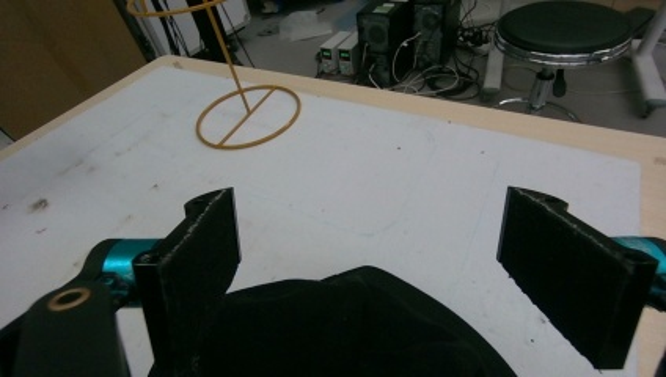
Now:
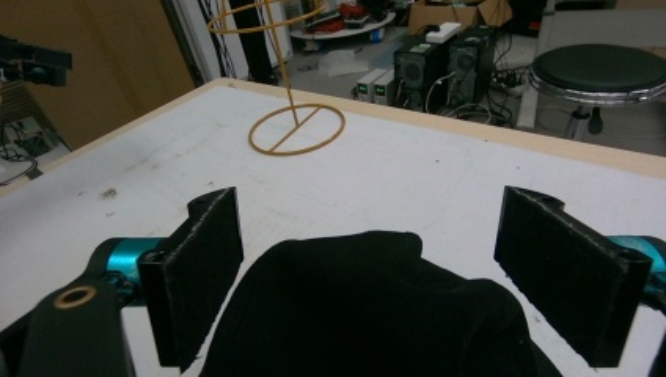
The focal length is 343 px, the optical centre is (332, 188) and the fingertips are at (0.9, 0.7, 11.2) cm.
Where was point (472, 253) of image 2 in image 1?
[435, 255]
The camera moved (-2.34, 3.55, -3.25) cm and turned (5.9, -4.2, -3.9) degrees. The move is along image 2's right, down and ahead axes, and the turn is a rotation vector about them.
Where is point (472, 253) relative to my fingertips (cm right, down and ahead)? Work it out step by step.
Match in image 1: (435, 255)
Lens distortion: small
Corrected for the turn = (435, 255) rotated by (-5.9, 4.2, 3.9) degrees = (460, 303)
Disparity in y = 303 - 253 = 50 px
Pixels from centre = 303 - 188 = 115 px
Depth = (focal length · move down - pixels from centre · move ahead) / disparity = (343 · 3.55 - 115 · (-3.25)) / 50 = (1217.65 - (-373.75)) / 50 = 1591.4 / 50 = 31.8 cm
Right of the camera = (x - centre x) · depth / focal length = (472 - 332) · 31.8 / 343 = 13.0 cm
Down from the camera = (y - centre y) · depth / focal length = (253 - 188) · 31.8 / 343 = 6.0 cm
From the fingertips = (right, down, depth) - fingertips = (13.0, 6.0, 31.8) - (0.9, 0.7, 11.2) = (12.1, 5.3, 20.6) cm
Between the fingers? no
